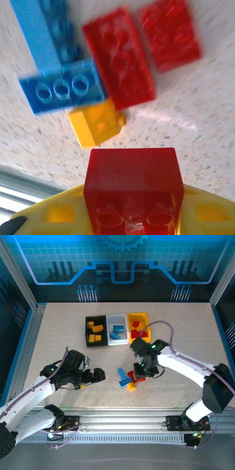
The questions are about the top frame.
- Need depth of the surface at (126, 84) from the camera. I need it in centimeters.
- Approximately 14.5 cm.
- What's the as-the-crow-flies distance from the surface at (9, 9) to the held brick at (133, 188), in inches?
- Somewhere around 6.8 in.
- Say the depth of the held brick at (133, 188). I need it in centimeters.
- It's 6.5 cm away.
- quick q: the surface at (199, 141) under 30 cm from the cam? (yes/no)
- yes
